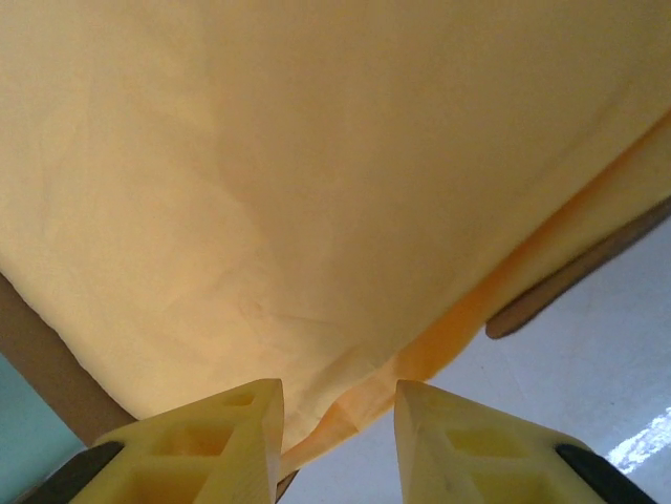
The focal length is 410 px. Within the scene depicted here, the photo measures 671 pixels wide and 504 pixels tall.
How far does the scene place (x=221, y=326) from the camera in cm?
12.1

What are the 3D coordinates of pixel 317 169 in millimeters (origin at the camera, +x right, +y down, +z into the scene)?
(-4, -19, 94)

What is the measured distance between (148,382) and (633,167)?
0.16 meters

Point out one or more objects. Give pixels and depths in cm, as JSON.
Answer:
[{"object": "yellow napkins", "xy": [315, 190], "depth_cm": 9.6}]

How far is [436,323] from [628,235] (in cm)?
4.5

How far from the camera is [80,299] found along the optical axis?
14.9 cm

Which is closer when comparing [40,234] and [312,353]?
[312,353]

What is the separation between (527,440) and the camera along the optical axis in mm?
66

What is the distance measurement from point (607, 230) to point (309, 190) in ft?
0.21

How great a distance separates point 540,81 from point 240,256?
78 mm

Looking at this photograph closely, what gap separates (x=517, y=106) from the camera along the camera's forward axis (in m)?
0.08

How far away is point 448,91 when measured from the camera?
0.263 feet

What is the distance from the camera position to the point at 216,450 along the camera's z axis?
0.07 meters

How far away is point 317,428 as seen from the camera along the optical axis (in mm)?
115

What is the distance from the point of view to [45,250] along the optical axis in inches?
5.80

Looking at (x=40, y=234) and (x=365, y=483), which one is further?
(x=365, y=483)

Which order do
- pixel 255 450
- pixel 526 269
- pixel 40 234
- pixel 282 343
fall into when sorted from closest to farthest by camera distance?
pixel 255 450 < pixel 526 269 < pixel 282 343 < pixel 40 234

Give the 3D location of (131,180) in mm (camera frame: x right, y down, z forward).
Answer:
(-56, -20, 113)
